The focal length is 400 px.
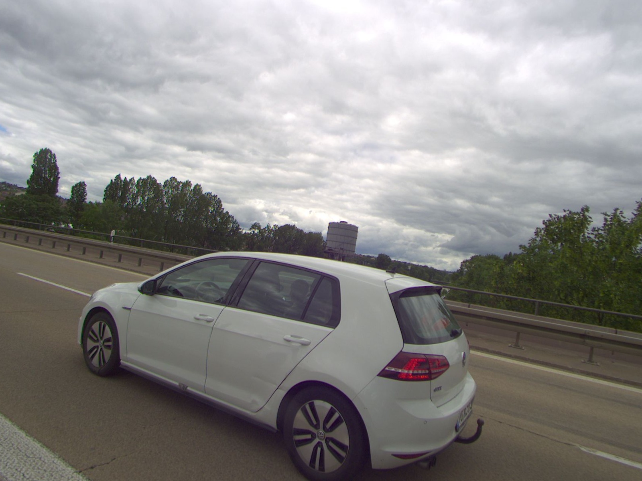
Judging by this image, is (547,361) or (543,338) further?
(543,338)

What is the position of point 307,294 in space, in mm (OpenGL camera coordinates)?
(-98, -384, -2907)

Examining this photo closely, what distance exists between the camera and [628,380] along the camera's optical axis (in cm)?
674

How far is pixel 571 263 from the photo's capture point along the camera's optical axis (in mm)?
10835

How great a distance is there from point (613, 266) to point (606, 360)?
9.09 feet

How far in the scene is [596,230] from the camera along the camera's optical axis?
35.7 feet

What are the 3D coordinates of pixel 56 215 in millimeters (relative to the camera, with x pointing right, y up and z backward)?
(-51751, 4710, -78121)

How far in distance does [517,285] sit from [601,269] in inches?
101

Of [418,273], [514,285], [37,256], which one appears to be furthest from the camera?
[37,256]

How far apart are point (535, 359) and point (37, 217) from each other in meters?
89.4

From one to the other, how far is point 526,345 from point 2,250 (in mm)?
18474

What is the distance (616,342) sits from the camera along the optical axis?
7.34 metres

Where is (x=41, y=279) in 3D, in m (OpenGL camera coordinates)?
(-6.69, -0.92, -9.54)

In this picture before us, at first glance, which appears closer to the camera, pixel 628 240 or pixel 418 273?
pixel 418 273

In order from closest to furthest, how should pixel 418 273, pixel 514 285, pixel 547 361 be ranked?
1. pixel 418 273
2. pixel 547 361
3. pixel 514 285

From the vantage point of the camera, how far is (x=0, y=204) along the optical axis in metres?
75.1

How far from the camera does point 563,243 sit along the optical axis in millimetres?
11223

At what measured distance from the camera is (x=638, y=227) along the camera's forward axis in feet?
29.4

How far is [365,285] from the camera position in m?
2.81

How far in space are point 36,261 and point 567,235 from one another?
659 inches

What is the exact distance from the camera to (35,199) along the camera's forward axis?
78323 mm

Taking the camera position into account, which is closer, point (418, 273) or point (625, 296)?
point (418, 273)

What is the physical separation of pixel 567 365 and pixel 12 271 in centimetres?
1293
